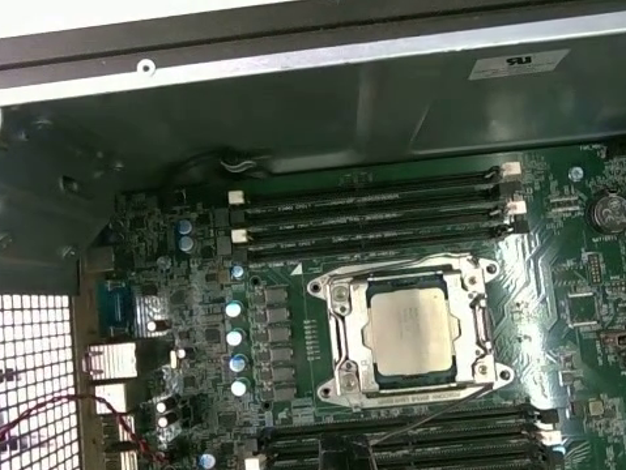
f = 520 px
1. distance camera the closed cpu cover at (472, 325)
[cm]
26.7 cm
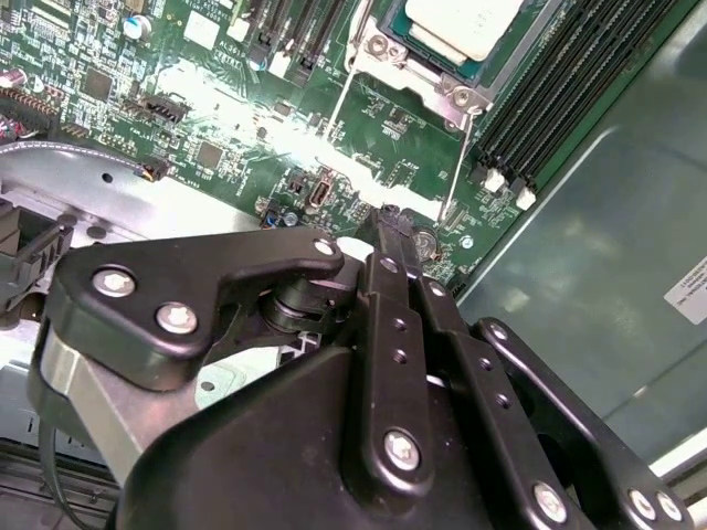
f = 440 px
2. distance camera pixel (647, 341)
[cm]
14.7 cm
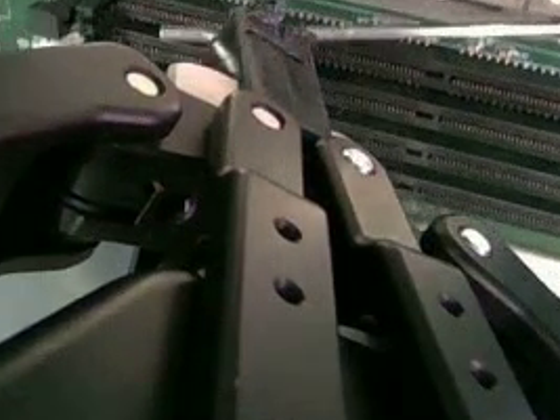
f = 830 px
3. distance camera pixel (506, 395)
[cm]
9.0 cm
